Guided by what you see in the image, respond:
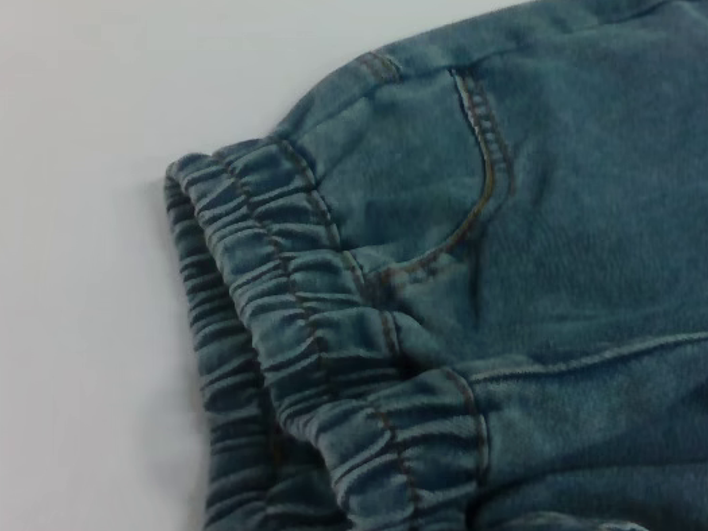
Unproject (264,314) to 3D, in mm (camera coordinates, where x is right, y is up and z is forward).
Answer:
(-28, -16, 262)

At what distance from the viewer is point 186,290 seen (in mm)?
277

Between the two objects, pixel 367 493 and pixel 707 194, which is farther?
pixel 707 194

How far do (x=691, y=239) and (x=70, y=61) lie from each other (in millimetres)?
248

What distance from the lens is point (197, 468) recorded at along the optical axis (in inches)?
9.76

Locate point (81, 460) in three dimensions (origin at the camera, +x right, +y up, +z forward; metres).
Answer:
(-0.081, -0.058, 0.246)

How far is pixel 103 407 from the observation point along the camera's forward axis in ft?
0.837

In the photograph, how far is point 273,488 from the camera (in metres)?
0.243

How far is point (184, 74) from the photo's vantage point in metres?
0.332

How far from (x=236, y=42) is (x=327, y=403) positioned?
0.170m

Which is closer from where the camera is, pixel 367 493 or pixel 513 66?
pixel 367 493

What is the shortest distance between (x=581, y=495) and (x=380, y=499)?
0.063 meters

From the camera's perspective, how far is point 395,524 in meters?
0.229

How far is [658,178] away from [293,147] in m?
0.140

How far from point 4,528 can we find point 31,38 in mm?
197

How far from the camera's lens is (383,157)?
0.311m

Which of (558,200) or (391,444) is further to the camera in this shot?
(558,200)

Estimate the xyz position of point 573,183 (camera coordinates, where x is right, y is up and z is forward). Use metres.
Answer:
(0.082, 0.031, 0.309)

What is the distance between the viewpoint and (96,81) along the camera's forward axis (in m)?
0.326

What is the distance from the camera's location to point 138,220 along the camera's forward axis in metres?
0.293
